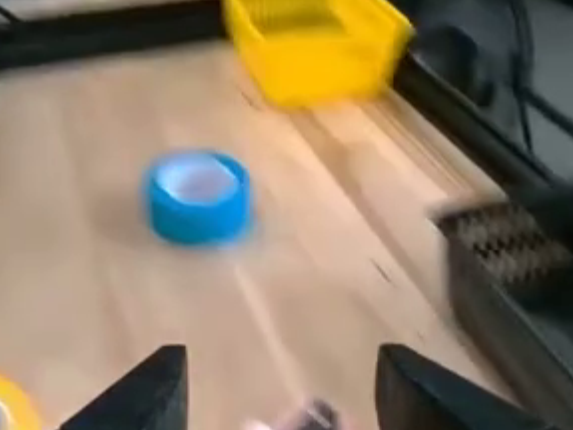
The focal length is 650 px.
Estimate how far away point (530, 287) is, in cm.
33.3
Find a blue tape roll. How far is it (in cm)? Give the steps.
Position in the image: (198, 179)
Edge pixels: (146, 198), (250, 198)
Span in the image = 250 - 146 = 104 px
Physical span ≈ 5.8 cm
Depth = focal length × physical span / span in the image = 650 × 5.8 / 104 = 36.2 cm
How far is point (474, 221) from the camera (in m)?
0.30
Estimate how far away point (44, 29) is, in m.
0.56
